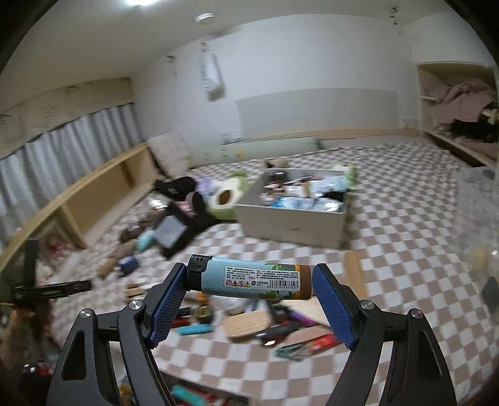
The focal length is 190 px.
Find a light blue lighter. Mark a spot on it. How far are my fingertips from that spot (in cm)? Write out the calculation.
Where the fingertips would meet: at (253, 267), depth ~ 12.9 cm
Light blue lighter: at (253, 279), depth ~ 11.2 cm
Forward = object depth - fingertip depth = 11.2 - 12.9 = -1.7 cm
Right of the fingertips ~ 0.0 cm
Down from the fingertips ~ 0.3 cm
Distance = sqrt(forward**2 + right**2 + down**2) = sqrt((-1.7)**2 + 0.0**2 + 0.3**2) = 1.7 cm
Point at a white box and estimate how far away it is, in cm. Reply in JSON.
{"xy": [292, 219], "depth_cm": 48.9}
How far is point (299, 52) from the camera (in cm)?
89.0
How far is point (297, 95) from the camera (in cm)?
106.5
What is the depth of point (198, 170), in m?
1.267
